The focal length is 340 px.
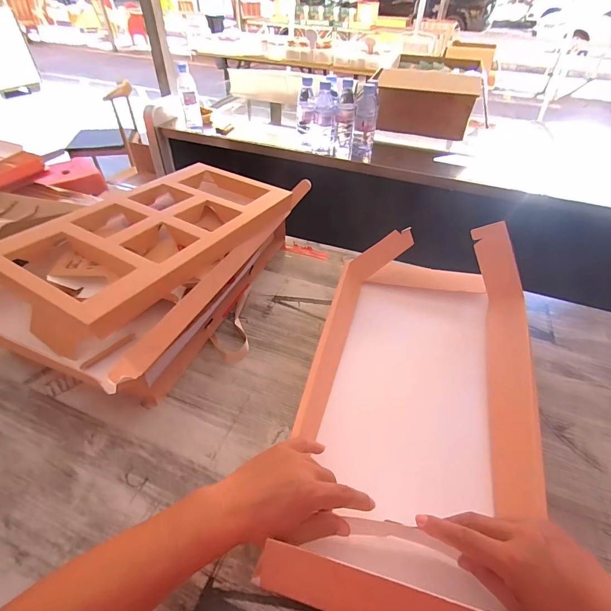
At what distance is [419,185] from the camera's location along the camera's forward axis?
43.43 inches

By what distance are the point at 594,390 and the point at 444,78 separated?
1007 mm

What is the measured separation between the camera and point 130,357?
43.1cm

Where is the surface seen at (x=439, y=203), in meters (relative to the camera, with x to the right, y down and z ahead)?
(0.423, -0.322, 1.090)

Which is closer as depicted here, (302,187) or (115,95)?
(302,187)

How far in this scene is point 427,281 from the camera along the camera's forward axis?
704 mm

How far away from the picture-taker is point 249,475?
0.335 meters

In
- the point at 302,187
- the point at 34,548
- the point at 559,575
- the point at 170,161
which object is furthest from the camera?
the point at 170,161

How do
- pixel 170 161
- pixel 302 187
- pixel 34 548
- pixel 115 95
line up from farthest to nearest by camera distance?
pixel 115 95 > pixel 170 161 > pixel 302 187 > pixel 34 548

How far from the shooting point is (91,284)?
543 mm

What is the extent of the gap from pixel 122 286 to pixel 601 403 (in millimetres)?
725

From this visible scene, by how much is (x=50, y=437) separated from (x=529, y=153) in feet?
6.064

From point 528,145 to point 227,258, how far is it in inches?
59.26

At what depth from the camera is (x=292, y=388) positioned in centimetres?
54.0

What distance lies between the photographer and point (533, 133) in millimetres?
1374

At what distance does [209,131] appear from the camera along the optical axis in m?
1.218

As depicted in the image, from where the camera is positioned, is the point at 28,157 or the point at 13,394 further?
the point at 28,157

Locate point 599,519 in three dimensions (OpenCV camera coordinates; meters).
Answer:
(0.354, 0.259, 0.415)

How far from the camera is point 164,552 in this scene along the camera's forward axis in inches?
11.10

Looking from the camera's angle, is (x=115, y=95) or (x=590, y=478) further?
(x=115, y=95)

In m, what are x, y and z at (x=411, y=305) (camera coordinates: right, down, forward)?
(0.209, 0.001, 0.679)

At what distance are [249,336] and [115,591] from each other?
1.282 ft

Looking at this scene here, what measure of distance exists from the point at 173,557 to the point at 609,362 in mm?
708
